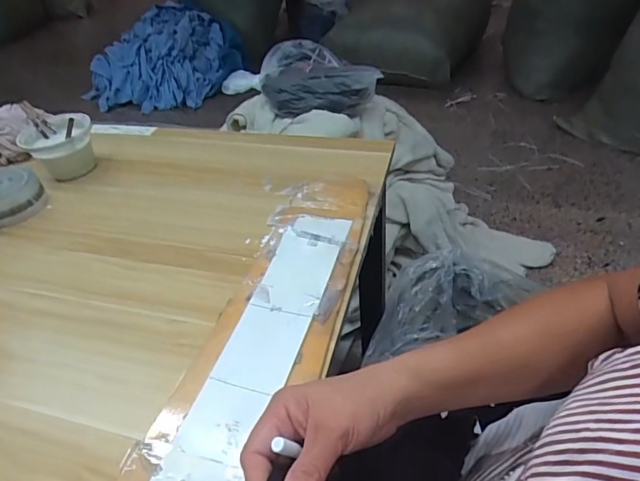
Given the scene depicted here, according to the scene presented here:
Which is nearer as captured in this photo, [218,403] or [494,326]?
[494,326]

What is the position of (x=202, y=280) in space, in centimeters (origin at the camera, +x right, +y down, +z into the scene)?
(-14.2, 4.8, 55.5)

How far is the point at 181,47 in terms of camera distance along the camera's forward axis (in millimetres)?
2278

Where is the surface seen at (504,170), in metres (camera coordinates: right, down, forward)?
(0.738, -0.282, 1.839)

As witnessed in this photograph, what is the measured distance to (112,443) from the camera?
1.355ft

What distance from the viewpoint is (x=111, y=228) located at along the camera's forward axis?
25.63 inches

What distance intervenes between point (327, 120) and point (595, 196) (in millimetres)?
1162

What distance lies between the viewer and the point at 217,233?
0.62 metres

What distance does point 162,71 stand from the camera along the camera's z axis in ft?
7.47

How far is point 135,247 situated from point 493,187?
147.6 cm

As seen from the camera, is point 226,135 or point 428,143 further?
point 428,143

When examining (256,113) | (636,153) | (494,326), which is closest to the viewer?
(494,326)

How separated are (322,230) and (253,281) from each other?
0.12m

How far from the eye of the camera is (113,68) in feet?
7.69

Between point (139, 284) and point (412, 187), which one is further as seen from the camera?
point (412, 187)

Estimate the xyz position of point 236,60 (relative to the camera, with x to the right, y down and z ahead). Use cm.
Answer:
(-41.8, -90.4, 230.8)

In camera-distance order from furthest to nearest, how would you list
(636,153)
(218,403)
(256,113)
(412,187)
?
1. (636,153)
2. (412,187)
3. (256,113)
4. (218,403)

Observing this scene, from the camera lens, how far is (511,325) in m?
0.38

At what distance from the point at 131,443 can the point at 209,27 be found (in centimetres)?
226.8

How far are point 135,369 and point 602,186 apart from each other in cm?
178.8

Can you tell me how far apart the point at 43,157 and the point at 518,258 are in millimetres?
1320

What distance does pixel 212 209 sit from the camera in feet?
2.17

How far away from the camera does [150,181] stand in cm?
72.1
